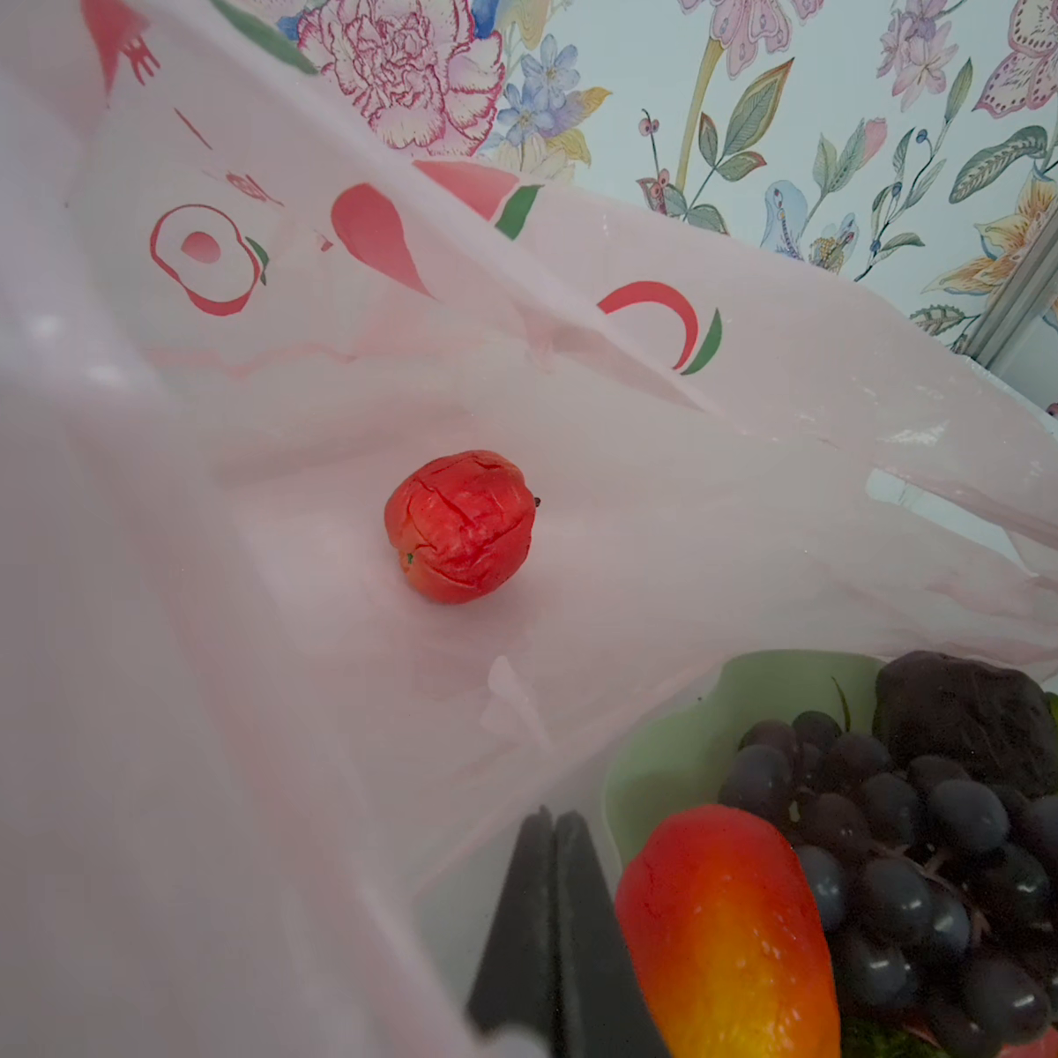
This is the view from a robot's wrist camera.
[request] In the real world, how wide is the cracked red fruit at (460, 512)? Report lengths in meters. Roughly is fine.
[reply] about 0.07 meters
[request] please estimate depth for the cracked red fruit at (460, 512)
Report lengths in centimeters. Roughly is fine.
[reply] about 27 centimeters
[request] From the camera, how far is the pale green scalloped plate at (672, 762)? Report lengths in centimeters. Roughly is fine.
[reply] about 20 centimeters
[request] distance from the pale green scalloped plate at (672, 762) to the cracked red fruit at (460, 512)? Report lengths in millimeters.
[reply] about 131 millimeters
